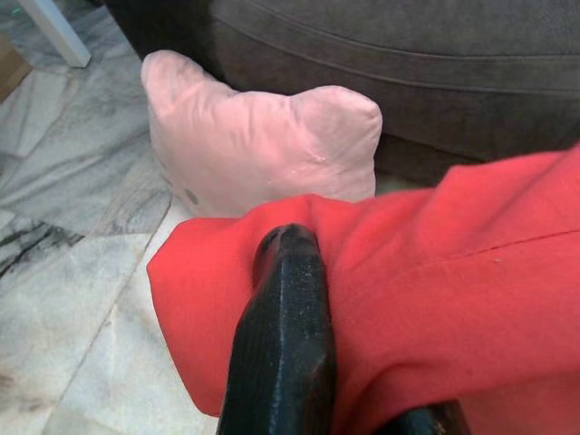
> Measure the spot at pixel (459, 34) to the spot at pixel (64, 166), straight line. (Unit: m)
0.885 metres
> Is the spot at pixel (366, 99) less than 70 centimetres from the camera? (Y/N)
Y
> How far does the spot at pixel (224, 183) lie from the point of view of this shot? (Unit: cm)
59.2 centimetres
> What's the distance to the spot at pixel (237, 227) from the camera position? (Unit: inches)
4.6 inches
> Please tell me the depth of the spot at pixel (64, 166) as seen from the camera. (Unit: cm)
88.4 centimetres
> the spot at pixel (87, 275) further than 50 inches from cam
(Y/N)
N
